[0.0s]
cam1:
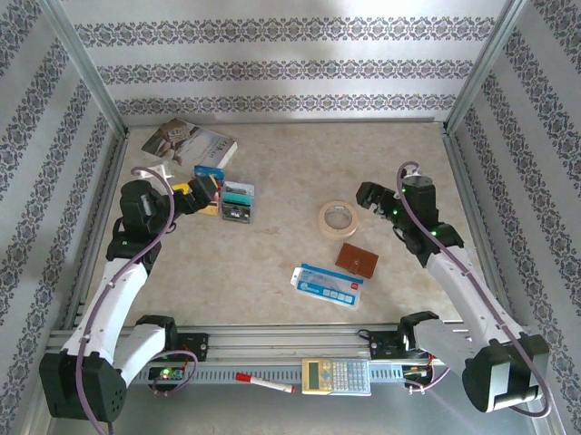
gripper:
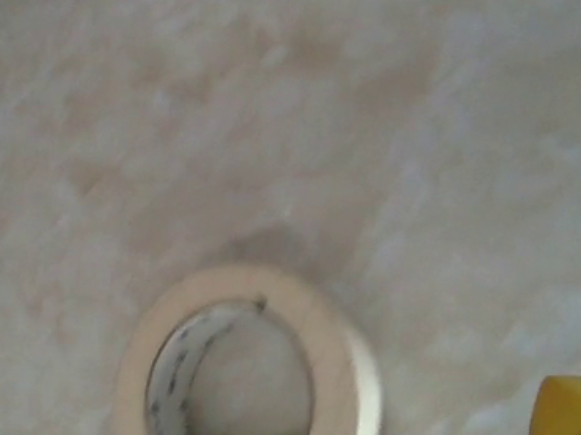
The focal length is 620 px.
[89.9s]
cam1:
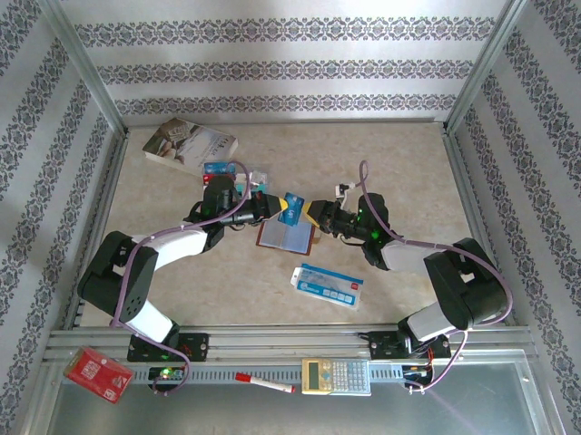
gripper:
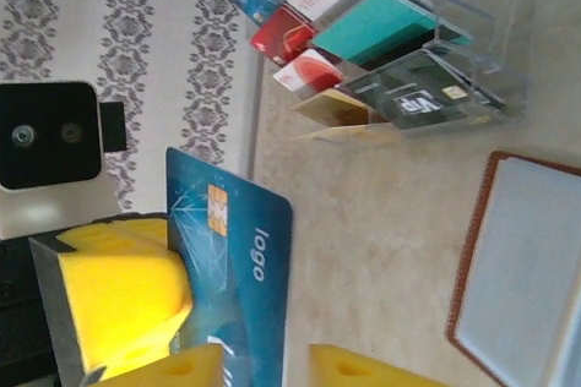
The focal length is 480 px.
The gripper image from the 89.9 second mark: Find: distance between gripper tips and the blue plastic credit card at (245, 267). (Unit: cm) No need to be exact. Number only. 2
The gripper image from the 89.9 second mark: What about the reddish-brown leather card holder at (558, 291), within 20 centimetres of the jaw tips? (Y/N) Y
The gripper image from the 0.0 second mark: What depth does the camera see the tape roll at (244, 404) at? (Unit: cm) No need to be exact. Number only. 29
